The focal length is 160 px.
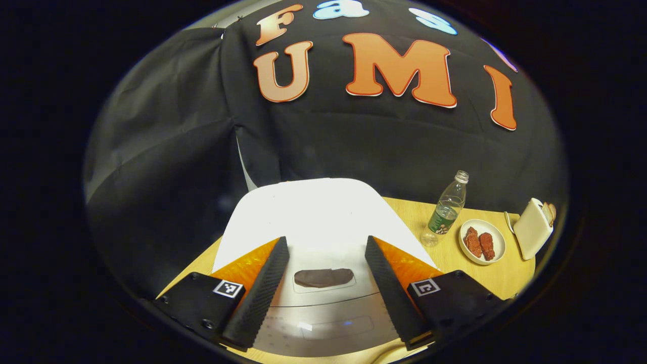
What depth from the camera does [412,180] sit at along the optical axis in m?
0.496

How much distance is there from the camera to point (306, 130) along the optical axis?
600 millimetres

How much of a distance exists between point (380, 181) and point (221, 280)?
55.8cm

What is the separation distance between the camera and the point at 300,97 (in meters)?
0.531

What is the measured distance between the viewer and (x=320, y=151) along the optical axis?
2.036ft

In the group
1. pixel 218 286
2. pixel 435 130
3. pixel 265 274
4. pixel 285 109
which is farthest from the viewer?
pixel 285 109

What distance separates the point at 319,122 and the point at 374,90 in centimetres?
24.0

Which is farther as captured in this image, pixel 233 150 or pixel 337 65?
pixel 233 150

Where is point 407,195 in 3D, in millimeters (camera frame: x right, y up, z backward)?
(309, -48, -532)

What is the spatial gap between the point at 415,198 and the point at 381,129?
308 mm

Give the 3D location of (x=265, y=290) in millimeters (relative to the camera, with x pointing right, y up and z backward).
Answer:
(-40, -83, -82)

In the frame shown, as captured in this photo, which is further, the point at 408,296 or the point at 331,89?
the point at 331,89

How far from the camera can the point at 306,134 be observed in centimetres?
61.2

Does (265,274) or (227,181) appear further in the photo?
(227,181)

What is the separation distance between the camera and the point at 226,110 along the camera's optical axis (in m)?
0.672

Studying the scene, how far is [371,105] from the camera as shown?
1.418 ft

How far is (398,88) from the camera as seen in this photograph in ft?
1.189

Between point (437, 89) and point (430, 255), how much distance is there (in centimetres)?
53.4

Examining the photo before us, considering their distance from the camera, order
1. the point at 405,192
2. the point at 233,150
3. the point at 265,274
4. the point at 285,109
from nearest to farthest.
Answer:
the point at 265,274 < the point at 405,192 < the point at 285,109 < the point at 233,150

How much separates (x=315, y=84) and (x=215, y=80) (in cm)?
60.8

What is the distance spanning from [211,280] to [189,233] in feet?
2.683

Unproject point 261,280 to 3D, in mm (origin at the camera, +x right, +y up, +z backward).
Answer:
(-41, -73, -84)

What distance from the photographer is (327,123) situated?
1.761 ft
